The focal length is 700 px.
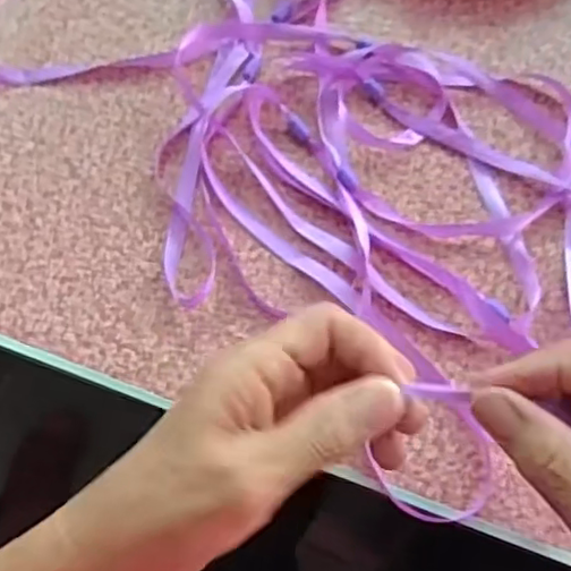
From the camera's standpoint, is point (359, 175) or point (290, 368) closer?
point (290, 368)

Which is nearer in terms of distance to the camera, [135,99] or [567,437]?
[567,437]

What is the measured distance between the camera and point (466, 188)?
1.351 feet

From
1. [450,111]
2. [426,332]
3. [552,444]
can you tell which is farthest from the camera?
[450,111]

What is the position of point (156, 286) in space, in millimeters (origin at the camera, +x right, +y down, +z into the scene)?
(-71, 0, 383)

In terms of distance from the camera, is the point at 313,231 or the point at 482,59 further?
the point at 482,59

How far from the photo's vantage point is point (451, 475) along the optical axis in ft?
1.162

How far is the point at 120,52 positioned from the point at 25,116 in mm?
72

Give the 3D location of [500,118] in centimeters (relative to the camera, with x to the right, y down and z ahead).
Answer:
(12.7, -10.0, 43.1)

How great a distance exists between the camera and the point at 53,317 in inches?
14.72

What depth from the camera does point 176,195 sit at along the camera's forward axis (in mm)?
401

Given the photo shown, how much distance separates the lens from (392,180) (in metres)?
0.414

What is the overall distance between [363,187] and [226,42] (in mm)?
128

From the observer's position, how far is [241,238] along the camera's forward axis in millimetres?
396

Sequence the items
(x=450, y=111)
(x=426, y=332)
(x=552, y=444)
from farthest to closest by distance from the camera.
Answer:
(x=450, y=111), (x=426, y=332), (x=552, y=444)

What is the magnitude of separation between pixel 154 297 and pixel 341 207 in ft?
0.383

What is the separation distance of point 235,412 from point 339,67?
254 mm

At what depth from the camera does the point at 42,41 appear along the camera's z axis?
434 mm

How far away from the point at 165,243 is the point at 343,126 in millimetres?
127

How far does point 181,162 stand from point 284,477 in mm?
223

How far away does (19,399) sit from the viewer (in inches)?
40.58

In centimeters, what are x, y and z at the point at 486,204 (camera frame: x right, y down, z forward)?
(11.3, -4.6, 40.8)

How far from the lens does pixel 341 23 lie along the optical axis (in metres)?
0.450
